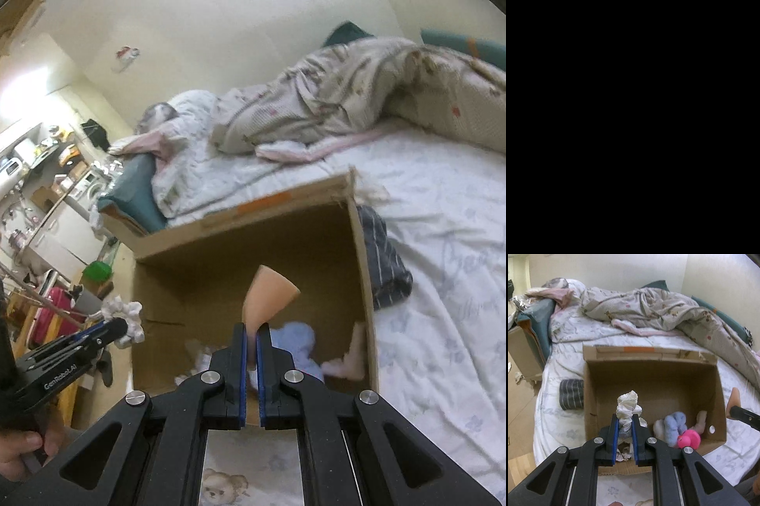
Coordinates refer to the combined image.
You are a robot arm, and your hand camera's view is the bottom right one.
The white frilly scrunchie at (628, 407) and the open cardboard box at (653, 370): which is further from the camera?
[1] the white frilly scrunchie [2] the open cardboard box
[2] the open cardboard box
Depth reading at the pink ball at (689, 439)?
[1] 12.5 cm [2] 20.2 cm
[2] 20.2 cm
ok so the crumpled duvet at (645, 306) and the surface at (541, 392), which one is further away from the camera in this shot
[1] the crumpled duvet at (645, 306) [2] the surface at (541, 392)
[1] the crumpled duvet at (645, 306)
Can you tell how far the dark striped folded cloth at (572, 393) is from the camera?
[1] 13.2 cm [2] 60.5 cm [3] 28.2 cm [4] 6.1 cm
[3] 28.2 cm
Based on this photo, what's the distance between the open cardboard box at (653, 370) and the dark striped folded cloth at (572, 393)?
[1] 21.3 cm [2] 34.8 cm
[1] 21.3 cm
